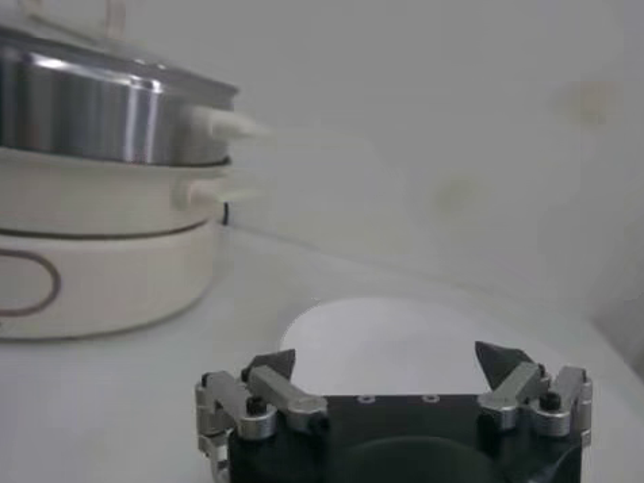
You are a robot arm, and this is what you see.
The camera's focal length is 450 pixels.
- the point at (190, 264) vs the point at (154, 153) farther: The point at (190, 264).
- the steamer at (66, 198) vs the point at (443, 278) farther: The point at (443, 278).
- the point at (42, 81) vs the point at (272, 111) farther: The point at (272, 111).
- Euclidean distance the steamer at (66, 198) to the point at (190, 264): 4.9 in.
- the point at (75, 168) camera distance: 12.9 in.
